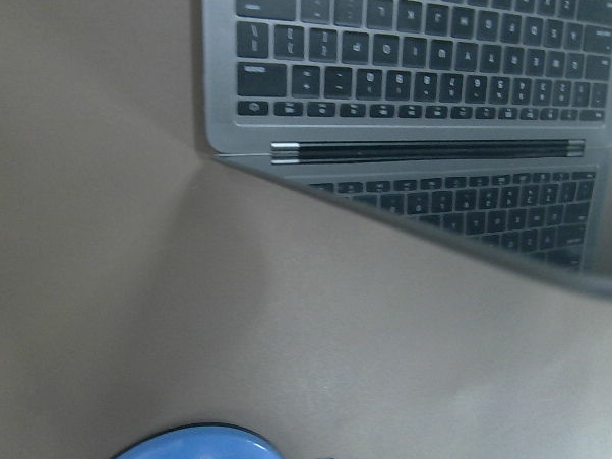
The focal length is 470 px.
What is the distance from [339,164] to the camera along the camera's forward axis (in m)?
0.268

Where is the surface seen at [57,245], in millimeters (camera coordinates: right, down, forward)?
(-118, 7, 223)

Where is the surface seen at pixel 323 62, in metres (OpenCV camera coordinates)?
(0.009, -0.089, 0.251)

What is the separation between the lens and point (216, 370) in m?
0.268

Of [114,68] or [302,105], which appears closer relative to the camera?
[114,68]

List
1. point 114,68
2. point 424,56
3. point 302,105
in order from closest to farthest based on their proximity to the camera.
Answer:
point 114,68, point 302,105, point 424,56

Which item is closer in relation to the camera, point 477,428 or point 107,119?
point 107,119

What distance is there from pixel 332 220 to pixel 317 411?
0.125m

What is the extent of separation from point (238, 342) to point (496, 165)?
20.1 cm

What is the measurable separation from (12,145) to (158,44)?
8.0 centimetres

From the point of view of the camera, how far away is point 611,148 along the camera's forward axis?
359 mm

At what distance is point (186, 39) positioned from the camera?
22.8 cm

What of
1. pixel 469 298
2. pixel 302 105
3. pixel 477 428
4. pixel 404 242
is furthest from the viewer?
pixel 477 428

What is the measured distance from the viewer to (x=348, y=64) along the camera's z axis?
0.257 m

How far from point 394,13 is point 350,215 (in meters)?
0.115

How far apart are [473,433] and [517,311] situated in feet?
0.331

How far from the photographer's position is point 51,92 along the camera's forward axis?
210mm

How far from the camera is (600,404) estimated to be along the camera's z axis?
0.426 metres

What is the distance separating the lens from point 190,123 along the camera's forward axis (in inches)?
9.30

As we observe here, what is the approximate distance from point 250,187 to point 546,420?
1.084 feet

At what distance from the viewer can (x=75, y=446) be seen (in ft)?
0.803

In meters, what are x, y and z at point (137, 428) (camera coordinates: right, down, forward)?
(-0.092, 0.108, 0.256)

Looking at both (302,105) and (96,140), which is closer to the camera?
(96,140)
